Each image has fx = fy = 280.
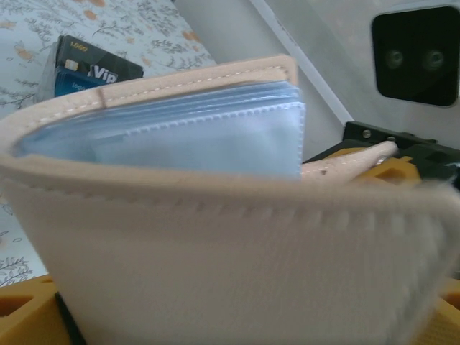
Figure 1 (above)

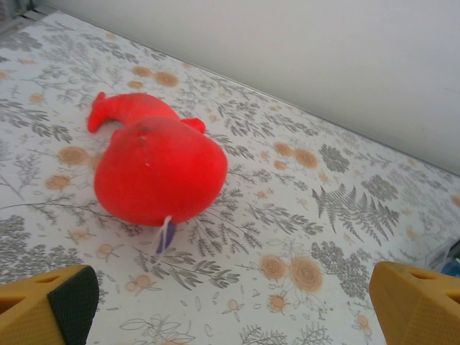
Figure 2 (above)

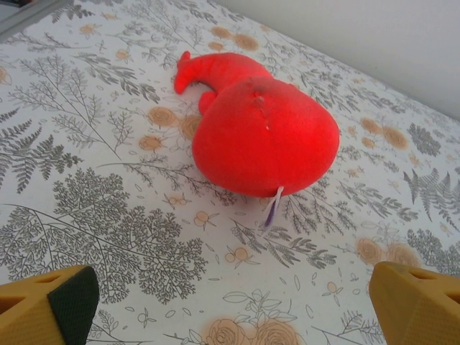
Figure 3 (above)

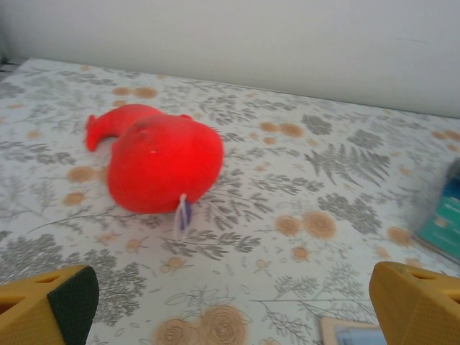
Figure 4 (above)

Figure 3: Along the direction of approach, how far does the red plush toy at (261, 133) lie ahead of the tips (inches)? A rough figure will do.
5 in.
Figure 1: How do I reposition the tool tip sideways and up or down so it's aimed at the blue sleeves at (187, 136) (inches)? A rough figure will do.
Left: 0 in, up: 2 in.
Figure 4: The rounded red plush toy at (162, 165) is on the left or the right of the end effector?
Left.
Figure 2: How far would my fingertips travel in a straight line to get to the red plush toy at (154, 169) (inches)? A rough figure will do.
6 in.
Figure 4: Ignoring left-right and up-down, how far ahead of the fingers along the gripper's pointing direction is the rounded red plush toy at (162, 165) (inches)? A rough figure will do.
7 in.
